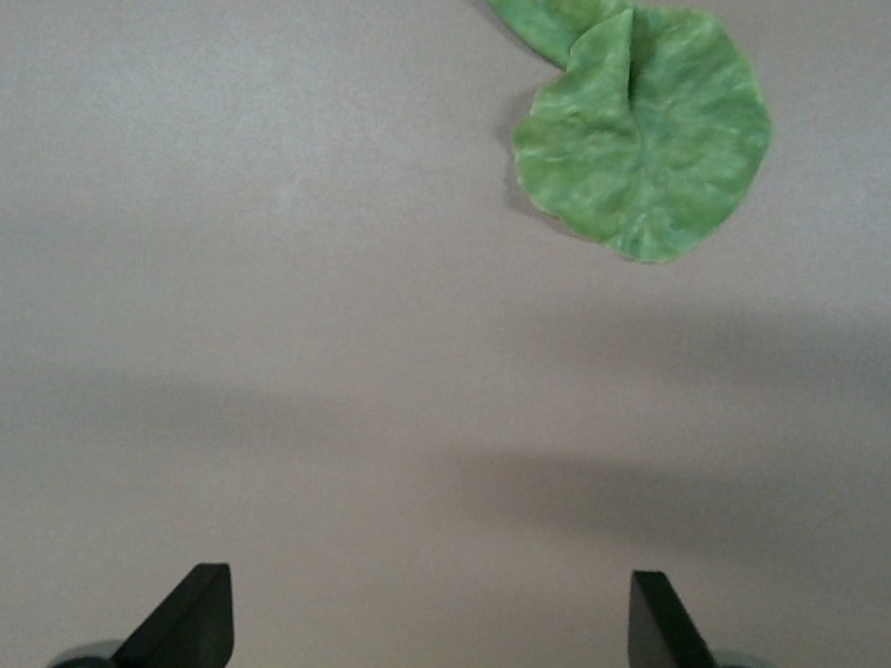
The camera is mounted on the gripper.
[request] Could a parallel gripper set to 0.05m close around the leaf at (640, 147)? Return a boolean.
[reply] false
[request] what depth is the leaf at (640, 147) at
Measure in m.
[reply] Depth: 0.302m.
